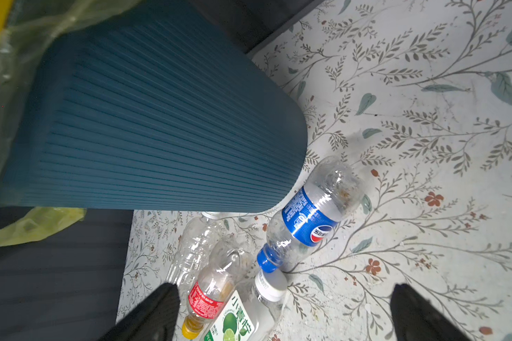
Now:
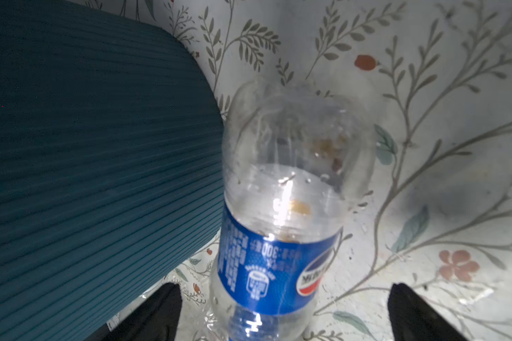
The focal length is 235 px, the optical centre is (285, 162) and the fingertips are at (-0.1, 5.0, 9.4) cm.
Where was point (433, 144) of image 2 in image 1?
[384, 214]
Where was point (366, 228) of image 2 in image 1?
[345, 237]
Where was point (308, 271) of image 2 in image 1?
[319, 229]
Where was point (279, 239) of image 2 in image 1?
[318, 209]
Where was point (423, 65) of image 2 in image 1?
[392, 185]
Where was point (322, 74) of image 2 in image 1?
[357, 167]
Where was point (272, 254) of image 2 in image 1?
[312, 212]
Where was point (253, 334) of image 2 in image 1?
[282, 245]
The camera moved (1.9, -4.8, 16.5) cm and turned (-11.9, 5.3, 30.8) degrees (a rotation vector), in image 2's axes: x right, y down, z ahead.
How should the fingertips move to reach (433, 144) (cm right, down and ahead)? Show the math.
Same point in image 1: (384, 214)
Lens distortion: small, but non-square pixels can throw off triangulation
Estimated depth ≈ 10.1 cm
Right of the camera = (x - centre x) * depth / focal length = (433 - 285) * 10.1 / 235 = 6.4 cm
Down from the camera = (y - centre y) * depth / focal length = (144 - 162) * 10.1 / 235 = -0.8 cm
Offset = (right, down, depth) - fingertips = (6.4, -0.8, 10.1) - (-0.1, 5.0, 9.4) = (6.5, -5.8, 0.7) cm
Between the fingers? no
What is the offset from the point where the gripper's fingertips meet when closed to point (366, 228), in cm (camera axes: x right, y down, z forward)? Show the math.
Same point in image 1: (345, 237)
Lens distortion: small
Corrected for the turn = (345, 237) rotated by (11.9, -5.3, -30.8) degrees = (338, 154)
Parallax in y = 154 - 228 = -74 px
Pixels from centre = 154 - 162 = -8 px
Depth = (focal length * move down - pixels from centre * move ahead) / parallax = (235 * (-4.8) - (-8) * 16.5) / (-74) = (-1128 - (-132)) / (-74) = -996 / (-74) = 13.5 cm
Right of the camera ≈ 4.7 cm
Down from the camera ≈ 3.6 cm
Offset = (right, down, depth) - fingertips = (4.7, 3.6, 13.5) - (-0.1, 5.0, 9.4) = (4.8, -1.4, 4.1) cm
Between the fingers? no
